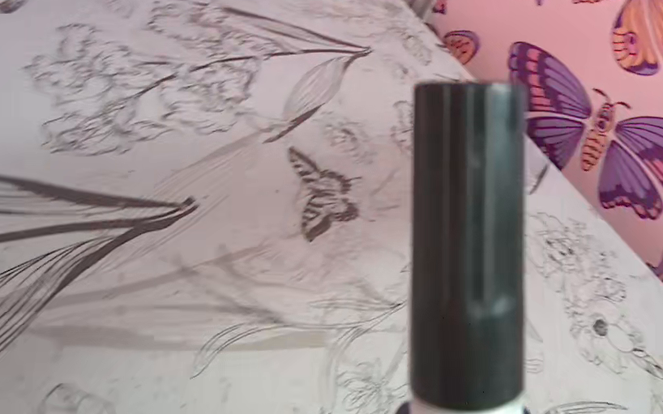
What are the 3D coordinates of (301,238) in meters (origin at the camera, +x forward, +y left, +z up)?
(0.412, 0.018, -0.019)

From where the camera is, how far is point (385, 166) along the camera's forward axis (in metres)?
0.509

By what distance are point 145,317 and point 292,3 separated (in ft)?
1.331

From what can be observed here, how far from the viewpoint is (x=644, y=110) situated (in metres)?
0.606

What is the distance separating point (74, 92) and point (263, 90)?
14.5 centimetres

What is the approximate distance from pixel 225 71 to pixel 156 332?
24.1 centimetres

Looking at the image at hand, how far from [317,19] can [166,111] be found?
0.848ft

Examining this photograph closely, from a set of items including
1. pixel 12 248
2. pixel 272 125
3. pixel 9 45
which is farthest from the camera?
pixel 272 125

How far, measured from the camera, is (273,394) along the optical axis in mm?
333

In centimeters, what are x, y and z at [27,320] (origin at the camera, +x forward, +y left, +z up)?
(31.2, 13.8, -4.7)

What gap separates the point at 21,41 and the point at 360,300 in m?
0.286

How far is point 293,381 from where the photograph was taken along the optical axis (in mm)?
343

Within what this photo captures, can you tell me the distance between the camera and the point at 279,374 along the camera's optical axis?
341mm

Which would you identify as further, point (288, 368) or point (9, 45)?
point (9, 45)

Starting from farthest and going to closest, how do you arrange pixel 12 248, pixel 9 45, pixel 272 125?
pixel 272 125
pixel 9 45
pixel 12 248

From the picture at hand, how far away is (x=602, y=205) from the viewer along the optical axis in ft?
2.216

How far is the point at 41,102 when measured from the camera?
40.0cm

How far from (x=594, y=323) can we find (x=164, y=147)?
1.279 feet

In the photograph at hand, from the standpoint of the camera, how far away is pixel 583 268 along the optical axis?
0.538m

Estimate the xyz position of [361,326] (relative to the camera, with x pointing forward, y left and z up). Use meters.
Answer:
(0.385, -0.024, -0.072)

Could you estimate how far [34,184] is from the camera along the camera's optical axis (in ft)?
1.182
